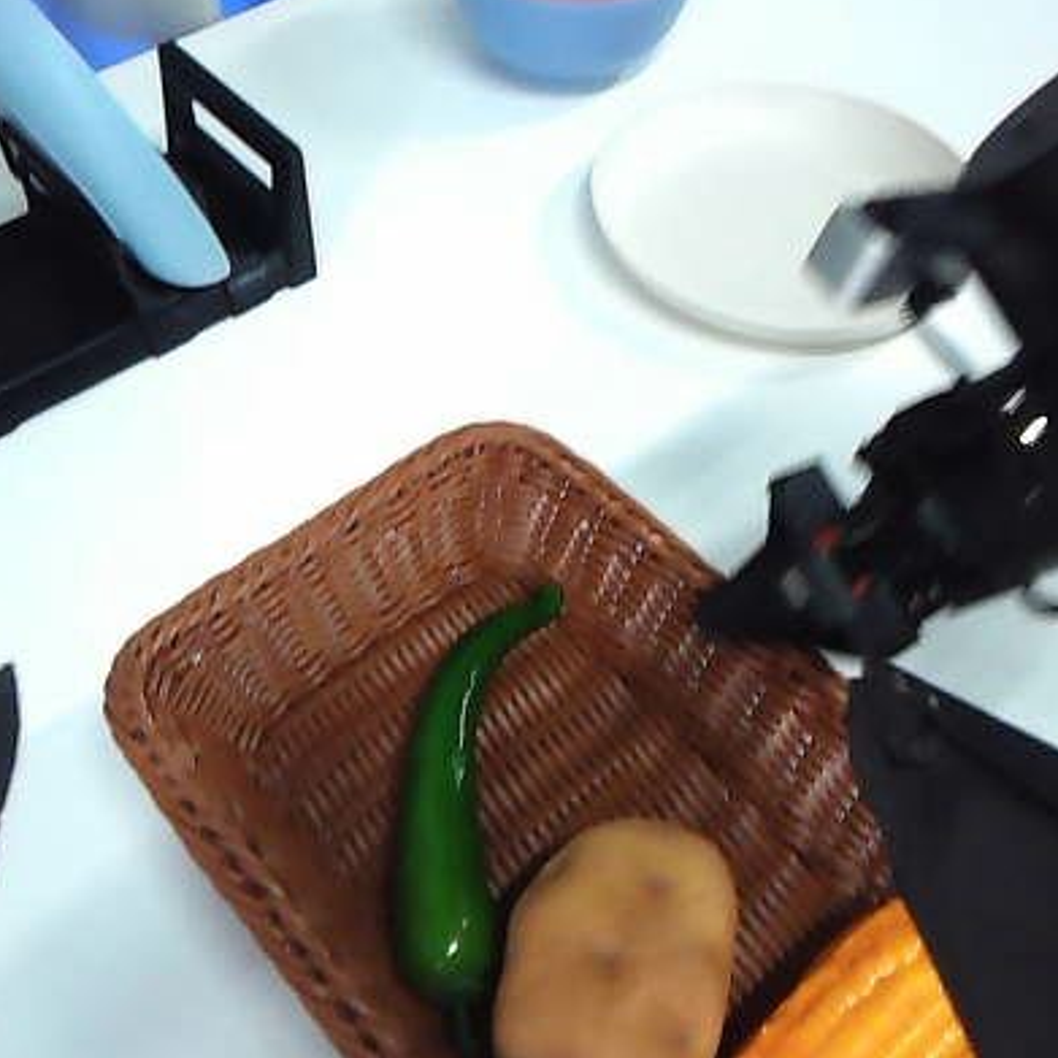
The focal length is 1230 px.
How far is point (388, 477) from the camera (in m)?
0.46
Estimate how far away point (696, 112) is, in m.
0.69
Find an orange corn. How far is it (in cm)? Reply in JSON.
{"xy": [867, 1035], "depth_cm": 34.0}
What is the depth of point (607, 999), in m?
0.34
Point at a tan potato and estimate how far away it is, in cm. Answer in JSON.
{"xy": [615, 983], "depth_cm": 34.1}
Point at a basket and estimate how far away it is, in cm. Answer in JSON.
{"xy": [261, 704], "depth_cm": 45.6}
